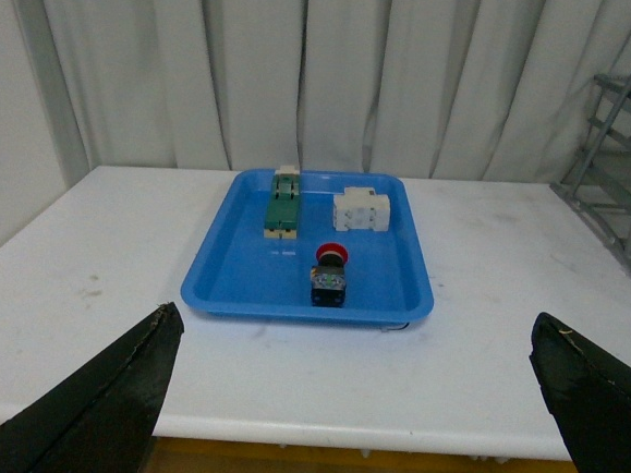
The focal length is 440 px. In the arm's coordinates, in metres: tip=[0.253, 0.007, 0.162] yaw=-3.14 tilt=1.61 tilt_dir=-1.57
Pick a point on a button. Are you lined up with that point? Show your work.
Button: pixel (329, 275)
Spot straight below the gripper: below the image
Error right in the image ≈ 0.018 m
Error up in the image ≈ 0.314 m
Image right, in the arm's axes = (cos(yaw), sin(yaw)) = (cos(-3.14), sin(-3.14)) = (-1.000, -0.002)
Image up, in the arm's axes = (-sin(yaw), cos(yaw)) = (0.002, -1.000)
Move = error right × image right + error up × image up = 0.018 × (-1.000, -0.002) + 0.314 × (0.002, -1.000) = (-0.017, -0.314) m
Target = tip + move = (0.253, 0.007) + (-0.017, -0.314) = (0.236, -0.307) m
Distance to move = √((-0.017)² + (-0.314)²) = 0.314 m
Lined up (within 0.02 m)? 0.314 ≥ 0.02, so no
